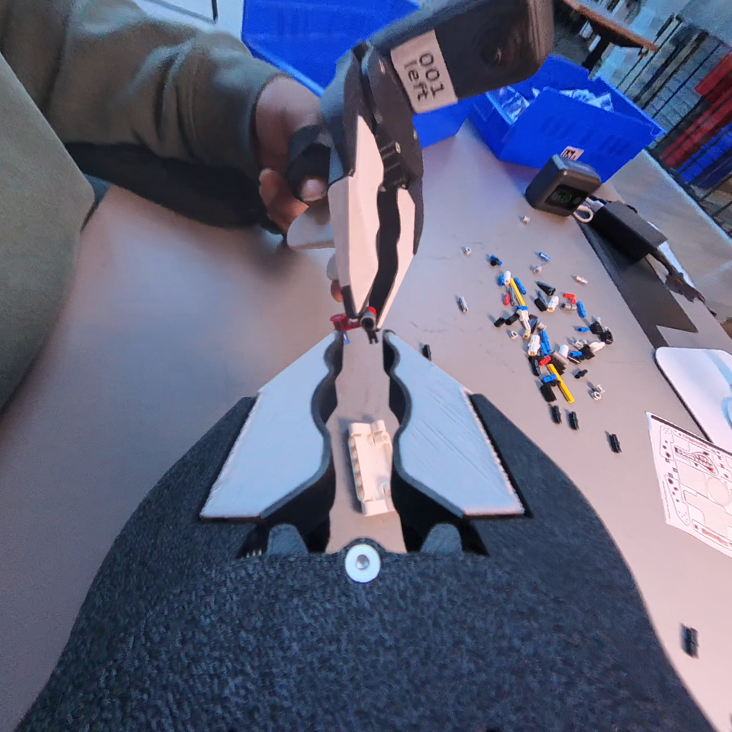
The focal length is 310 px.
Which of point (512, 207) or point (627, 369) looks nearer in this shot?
point (627, 369)

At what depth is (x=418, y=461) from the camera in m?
0.074

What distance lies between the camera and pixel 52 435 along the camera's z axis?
163mm

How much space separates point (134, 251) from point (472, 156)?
50.8cm

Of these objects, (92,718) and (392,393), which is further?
(392,393)

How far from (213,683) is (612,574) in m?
0.065

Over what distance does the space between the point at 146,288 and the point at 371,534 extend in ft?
0.746

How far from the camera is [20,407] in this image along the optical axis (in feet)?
0.541

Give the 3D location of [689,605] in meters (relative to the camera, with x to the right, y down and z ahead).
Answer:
(0.226, 0.167, 0.214)

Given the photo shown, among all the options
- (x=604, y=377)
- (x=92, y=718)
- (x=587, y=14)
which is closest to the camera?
(x=92, y=718)

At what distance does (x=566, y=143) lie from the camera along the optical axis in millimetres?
515

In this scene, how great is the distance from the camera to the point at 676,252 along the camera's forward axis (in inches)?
95.05

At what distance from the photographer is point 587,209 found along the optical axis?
0.495m

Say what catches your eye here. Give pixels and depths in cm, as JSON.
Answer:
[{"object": "printed sheet", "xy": [697, 483], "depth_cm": 27.1}, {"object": "red connector", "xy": [344, 320], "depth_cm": 15.6}]

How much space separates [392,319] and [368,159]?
0.440ft

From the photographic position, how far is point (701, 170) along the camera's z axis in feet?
11.198

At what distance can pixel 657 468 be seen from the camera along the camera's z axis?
271mm

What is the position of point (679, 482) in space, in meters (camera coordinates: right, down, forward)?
(0.273, 0.102, 0.267)
